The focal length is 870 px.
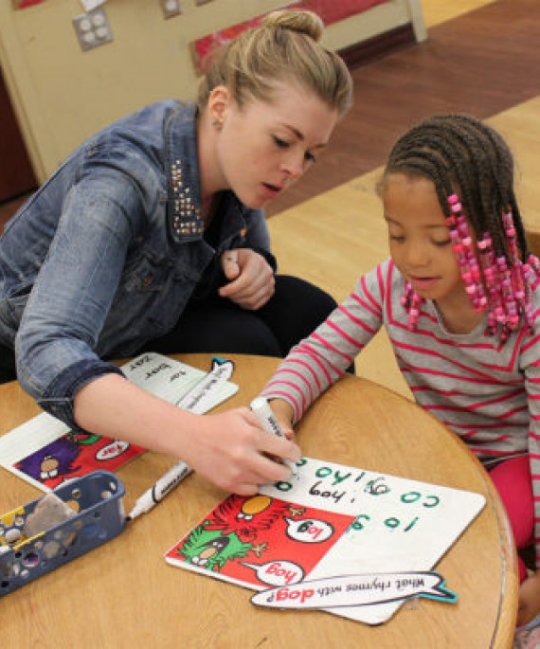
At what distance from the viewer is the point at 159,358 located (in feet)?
4.51

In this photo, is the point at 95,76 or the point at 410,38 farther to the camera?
the point at 410,38

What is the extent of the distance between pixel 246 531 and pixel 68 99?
3532mm

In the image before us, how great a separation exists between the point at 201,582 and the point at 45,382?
368 mm

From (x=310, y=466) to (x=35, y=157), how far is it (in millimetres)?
3461

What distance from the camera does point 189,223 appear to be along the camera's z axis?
1471 mm

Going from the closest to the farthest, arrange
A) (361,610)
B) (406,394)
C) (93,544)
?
(361,610) < (93,544) < (406,394)

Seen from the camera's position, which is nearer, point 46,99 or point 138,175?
point 138,175

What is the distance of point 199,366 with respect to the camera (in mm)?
1325

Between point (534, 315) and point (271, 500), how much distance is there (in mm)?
443

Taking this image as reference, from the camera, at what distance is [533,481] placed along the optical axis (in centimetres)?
118

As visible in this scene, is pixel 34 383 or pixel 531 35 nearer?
pixel 34 383

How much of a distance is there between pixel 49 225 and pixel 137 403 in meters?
0.56

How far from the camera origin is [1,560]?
3.08 ft

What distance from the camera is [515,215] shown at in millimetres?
1157

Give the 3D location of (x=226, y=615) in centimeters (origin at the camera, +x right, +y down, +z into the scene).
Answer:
(-4, 30, 88)

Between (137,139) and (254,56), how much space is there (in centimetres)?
24

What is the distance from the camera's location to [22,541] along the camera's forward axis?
3.28 feet

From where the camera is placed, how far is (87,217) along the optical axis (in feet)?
4.22

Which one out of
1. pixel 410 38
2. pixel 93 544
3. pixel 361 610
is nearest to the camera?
pixel 361 610

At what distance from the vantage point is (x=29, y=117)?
4.06 m

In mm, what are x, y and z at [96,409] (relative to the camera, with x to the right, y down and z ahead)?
(-225, 110, 1118)

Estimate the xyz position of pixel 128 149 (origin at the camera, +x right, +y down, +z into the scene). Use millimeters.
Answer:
(-231, -286, 1412)
